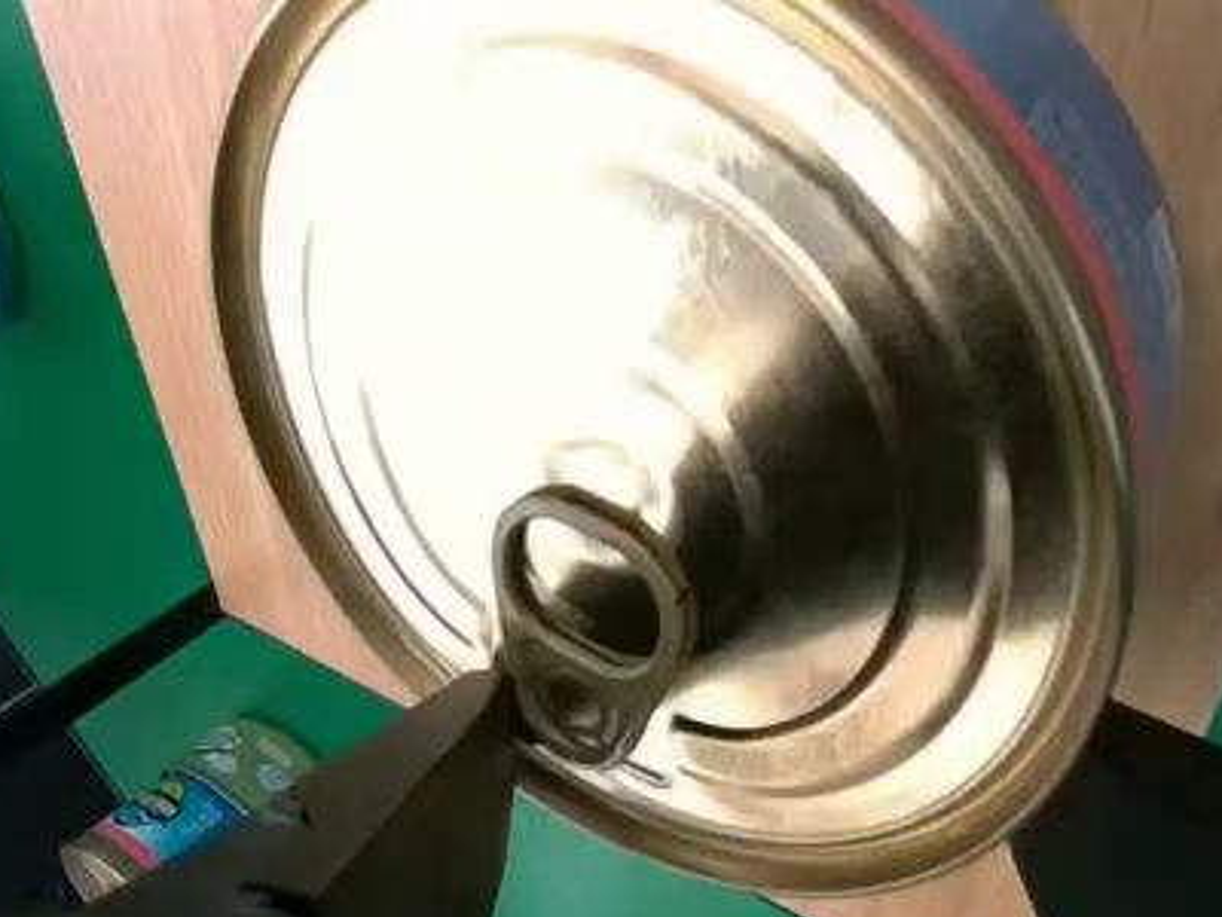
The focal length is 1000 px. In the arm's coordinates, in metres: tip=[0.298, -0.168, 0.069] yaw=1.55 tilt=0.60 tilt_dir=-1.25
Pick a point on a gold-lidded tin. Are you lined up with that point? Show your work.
Gold-lidded tin: pixel (679, 255)
Where the gripper would land if it went straight down: (739, 717)
Offset right in the picture ≈ -0.001 m
Offset up in the picture ≈ 0.053 m
Picture right, in the arm's axes = (cos(yaw), sin(yaw)) = (cos(1.55), sin(1.55)) = (0.021, 1.000)
Picture up, in the arm's axes = (-sin(yaw), cos(yaw)) = (-1.000, 0.021)
Move = offset right × picture right + offset up × picture up = -0.001 × (0.021, 1.000) + 0.053 × (-1.000, 0.021) = (-0.053, 0.000) m
Target = tip + move = (0.298, -0.168) + (-0.053, 0.000) = (0.245, -0.168) m
Distance to move = √((-0.053)² + 0.000²) = 0.053 m
Lined up (within 0.02 m)? 0.053 ≥ 0.02, so no
